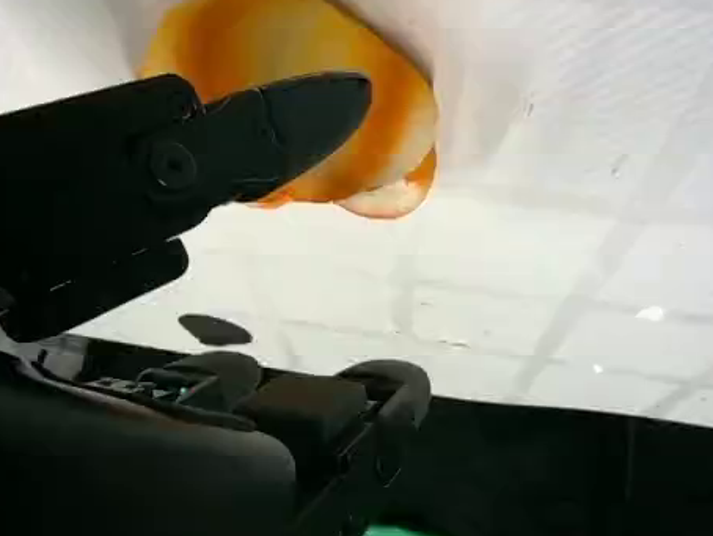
Between the spot at column 29, row 25 and the spot at column 255, row 38, what's closest to the camera? The spot at column 255, row 38
Which of the spot at column 35, row 55 and the spot at column 416, row 214 is at the greater distance from the camera? The spot at column 416, row 214
How far is the spot at column 21, row 8 located from the spot at column 420, row 0? No need to be exact. 0.13 metres
Distance between the spot at column 460, row 145 and the spot at column 29, row 25 please
No need to be exact. 0.16 metres
Say whether the spot at column 460, row 145 is located less than 0.53 metres from the camera that shot this. Yep
Tell me the distance between the camera and the spot at column 420, row 0. No need to be exact. 0.18 metres
